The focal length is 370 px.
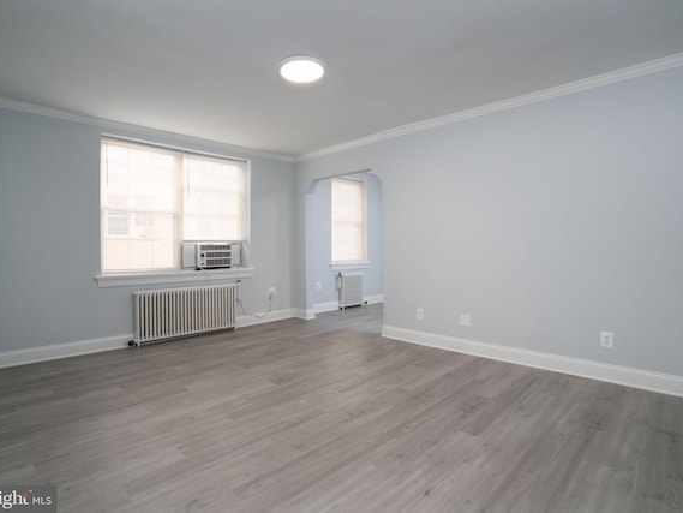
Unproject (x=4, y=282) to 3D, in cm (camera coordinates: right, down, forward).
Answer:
(-343, 27, 393)

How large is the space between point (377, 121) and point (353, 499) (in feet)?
12.6

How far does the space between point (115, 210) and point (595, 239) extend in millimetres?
5266

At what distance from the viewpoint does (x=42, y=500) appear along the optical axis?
6.16 feet

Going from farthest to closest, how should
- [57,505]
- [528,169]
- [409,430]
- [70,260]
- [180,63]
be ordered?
1. [70,260]
2. [528,169]
3. [180,63]
4. [409,430]
5. [57,505]

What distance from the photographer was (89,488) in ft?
6.42

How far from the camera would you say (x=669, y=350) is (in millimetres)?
2866

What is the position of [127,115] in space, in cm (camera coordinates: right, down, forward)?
(-240, -159, 429)

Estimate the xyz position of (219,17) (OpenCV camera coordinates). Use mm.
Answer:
(-780, -1532, 2405)

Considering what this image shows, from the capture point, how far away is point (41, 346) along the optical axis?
4116 millimetres

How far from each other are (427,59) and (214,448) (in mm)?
3156

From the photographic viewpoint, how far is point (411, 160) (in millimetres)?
4597

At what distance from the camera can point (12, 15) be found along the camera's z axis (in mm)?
2427

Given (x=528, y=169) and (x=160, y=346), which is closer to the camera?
(x=528, y=169)

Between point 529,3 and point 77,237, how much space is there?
4.85 m

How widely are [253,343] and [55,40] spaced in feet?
11.4

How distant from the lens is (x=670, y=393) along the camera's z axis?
9.35 ft

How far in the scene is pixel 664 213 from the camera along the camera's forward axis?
113 inches

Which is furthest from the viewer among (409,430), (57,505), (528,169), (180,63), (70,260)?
(70,260)

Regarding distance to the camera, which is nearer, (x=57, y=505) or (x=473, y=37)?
(x=57, y=505)

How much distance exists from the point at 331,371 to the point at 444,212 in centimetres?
221

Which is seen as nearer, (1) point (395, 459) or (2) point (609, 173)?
(1) point (395, 459)

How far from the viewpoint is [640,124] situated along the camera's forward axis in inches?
117
